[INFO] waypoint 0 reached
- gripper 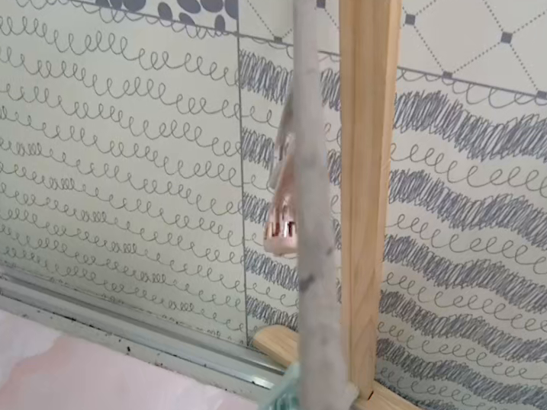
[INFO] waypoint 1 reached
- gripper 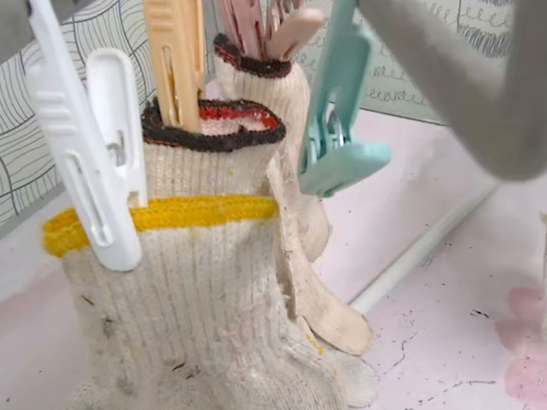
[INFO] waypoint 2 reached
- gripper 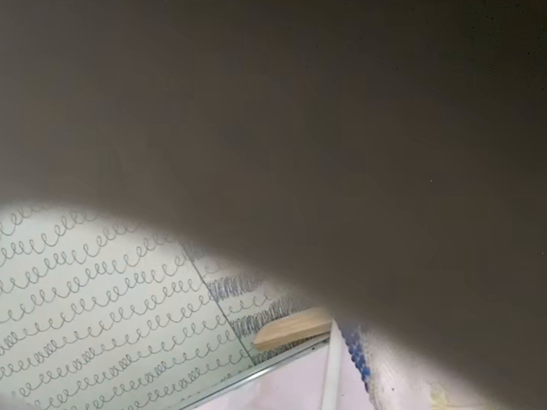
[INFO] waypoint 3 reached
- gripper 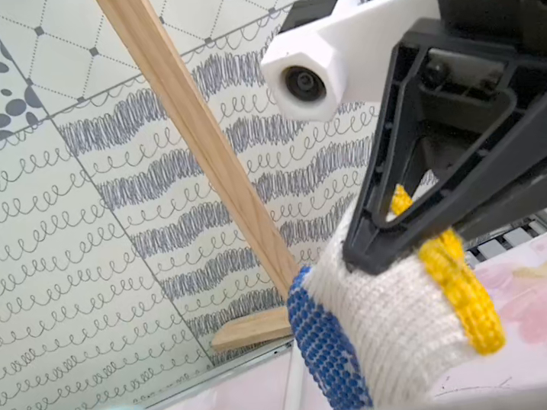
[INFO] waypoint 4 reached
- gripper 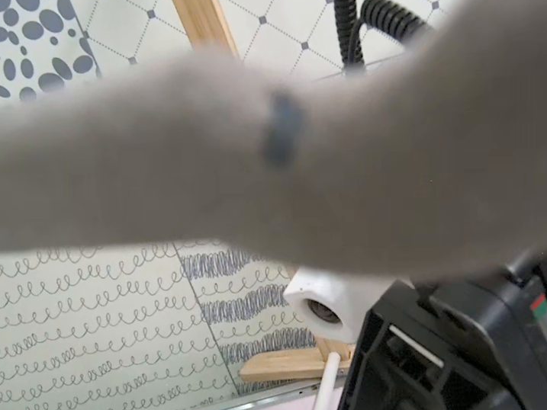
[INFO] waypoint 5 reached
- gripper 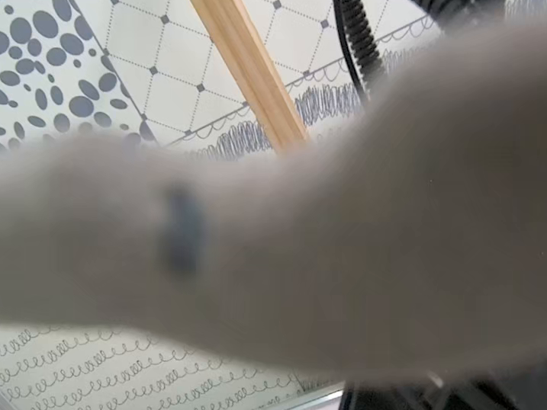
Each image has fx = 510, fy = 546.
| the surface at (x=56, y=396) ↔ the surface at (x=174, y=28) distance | 42.2 centimetres |
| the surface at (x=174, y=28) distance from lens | 44.5 centimetres |
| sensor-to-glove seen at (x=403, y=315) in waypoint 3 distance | 13.2 centimetres |
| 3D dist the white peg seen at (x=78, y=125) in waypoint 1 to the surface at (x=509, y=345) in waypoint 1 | 32.3 centimetres |
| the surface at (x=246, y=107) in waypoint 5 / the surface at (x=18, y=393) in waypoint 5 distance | 42.2 centimetres |
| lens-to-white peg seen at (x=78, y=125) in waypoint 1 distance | 13.8 centimetres |
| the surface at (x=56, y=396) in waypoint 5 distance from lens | 61.7 centimetres |
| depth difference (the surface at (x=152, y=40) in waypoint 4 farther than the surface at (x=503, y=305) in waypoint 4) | 34.8 centimetres |
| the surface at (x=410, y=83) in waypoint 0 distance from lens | 33.5 centimetres |
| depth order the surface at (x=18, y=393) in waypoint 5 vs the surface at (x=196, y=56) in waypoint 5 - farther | the surface at (x=18, y=393) in waypoint 5 |
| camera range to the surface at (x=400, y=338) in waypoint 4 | 16.2 centimetres |
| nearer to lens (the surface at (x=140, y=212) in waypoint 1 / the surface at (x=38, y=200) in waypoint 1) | the surface at (x=140, y=212) in waypoint 1 |
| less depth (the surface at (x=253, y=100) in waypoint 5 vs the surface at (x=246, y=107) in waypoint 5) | the surface at (x=253, y=100) in waypoint 5 |
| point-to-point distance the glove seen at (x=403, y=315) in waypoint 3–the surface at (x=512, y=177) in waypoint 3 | 5.3 centimetres |
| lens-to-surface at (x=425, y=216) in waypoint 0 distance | 37.9 centimetres |
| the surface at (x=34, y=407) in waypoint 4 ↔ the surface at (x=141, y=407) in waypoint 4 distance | 11.9 centimetres |
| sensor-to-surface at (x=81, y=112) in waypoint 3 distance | 46.9 centimetres |
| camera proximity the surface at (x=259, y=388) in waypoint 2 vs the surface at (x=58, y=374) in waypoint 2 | the surface at (x=259, y=388) in waypoint 2 |
